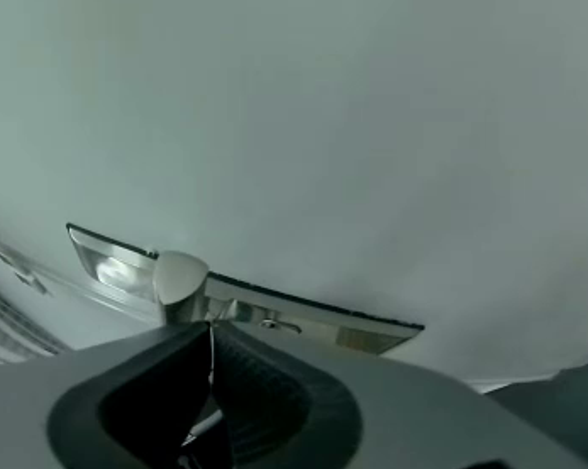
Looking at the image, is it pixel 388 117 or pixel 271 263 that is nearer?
pixel 388 117

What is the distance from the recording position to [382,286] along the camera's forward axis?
8.96 inches

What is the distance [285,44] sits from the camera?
0.097 m

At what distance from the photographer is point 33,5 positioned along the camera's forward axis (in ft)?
0.188

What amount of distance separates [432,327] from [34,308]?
1.471 metres

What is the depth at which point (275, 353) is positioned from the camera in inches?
3.30

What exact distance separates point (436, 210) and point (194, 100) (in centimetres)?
16.0

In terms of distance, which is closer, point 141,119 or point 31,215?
point 141,119

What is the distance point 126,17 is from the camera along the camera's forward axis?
7.8cm

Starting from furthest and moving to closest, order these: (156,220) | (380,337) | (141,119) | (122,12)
(380,337)
(156,220)
(141,119)
(122,12)

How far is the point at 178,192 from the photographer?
158 mm

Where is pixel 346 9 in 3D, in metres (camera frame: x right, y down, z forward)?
(0.029, -0.091, 0.087)

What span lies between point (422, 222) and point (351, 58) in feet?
0.373

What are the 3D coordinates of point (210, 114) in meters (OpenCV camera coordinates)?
(-0.041, -0.063, 0.120)

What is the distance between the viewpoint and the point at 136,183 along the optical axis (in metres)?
0.153

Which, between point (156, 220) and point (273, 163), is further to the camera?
point (156, 220)

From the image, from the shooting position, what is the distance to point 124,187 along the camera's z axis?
0.512 feet

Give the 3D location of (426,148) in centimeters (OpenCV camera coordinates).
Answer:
(7.3, -4.3, 13.5)

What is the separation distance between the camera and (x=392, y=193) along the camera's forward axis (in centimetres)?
15.7

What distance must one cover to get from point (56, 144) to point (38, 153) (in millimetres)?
30

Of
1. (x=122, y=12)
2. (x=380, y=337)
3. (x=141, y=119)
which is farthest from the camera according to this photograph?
(x=380, y=337)

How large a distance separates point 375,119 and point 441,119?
0.114 ft

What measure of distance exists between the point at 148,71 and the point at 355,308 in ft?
0.839
